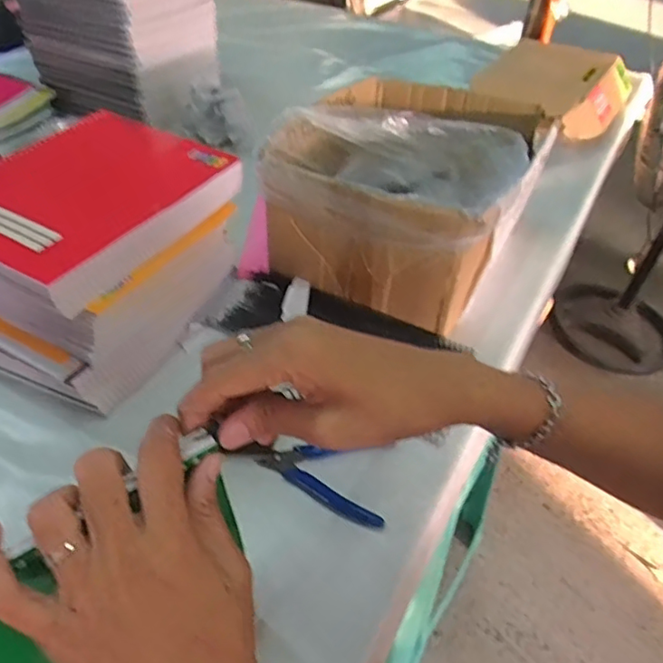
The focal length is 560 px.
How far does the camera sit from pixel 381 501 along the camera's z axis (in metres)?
0.482

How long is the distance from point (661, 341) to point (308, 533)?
1608 mm

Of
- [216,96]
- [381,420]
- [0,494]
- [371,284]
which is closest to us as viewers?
[381,420]

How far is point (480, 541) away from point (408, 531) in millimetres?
908

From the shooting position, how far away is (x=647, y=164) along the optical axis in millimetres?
1238

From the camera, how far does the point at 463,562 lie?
49.22 inches

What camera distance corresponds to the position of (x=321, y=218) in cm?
57.9

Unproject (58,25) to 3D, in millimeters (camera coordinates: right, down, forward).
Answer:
(-427, -479, 884)

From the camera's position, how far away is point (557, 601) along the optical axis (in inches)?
46.47

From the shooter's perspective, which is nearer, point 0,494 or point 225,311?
point 0,494

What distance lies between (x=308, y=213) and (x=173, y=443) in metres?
0.366

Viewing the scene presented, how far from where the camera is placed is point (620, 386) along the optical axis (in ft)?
5.059

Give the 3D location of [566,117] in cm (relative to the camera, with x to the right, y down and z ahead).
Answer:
(37.8, -34.5, 90.8)

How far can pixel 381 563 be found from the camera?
1.493 ft

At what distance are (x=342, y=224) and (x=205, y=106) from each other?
1.394 ft

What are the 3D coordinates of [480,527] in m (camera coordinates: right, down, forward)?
(0.337, 0.443, 1.275)

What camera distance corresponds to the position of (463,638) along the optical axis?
1.129 m

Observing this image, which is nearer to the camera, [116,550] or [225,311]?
[116,550]

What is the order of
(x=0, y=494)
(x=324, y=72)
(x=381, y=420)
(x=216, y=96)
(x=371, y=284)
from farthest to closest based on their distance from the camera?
1. (x=324, y=72)
2. (x=216, y=96)
3. (x=371, y=284)
4. (x=0, y=494)
5. (x=381, y=420)

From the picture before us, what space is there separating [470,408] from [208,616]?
0.500 feet

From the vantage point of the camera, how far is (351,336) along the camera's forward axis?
292 millimetres

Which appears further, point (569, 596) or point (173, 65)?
point (569, 596)

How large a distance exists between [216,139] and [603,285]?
131.4cm
